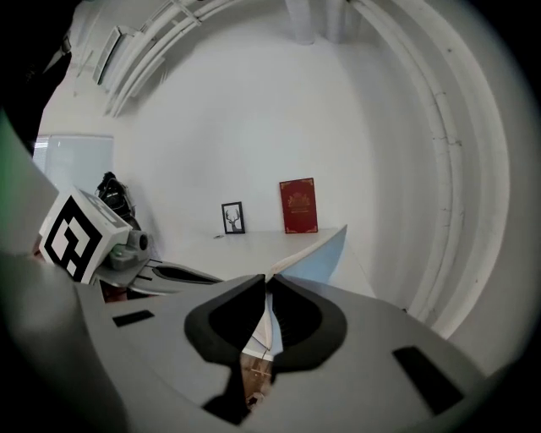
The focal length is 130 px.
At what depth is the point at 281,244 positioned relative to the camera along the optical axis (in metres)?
0.53

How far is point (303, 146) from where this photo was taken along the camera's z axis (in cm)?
60.0

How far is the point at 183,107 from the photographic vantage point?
79.4cm

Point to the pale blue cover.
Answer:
(320, 256)

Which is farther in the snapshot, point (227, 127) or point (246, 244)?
point (227, 127)

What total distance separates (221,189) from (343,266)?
0.78m

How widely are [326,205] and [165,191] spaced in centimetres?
137.4

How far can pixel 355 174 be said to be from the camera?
0.55 meters

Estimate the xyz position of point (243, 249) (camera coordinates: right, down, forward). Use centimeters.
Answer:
(-12.5, 15.2, 54.0)

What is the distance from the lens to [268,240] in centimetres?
60.0

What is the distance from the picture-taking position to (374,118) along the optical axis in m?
0.45

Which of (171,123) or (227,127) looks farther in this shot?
(171,123)

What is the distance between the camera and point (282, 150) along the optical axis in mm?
636

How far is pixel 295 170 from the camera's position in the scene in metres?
0.64

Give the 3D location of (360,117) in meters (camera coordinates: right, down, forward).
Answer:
(0.449, -0.487, 0.476)

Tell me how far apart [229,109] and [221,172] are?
0.43m

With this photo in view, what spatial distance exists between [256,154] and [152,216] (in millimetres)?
1460

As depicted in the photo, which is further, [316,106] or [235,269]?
[316,106]
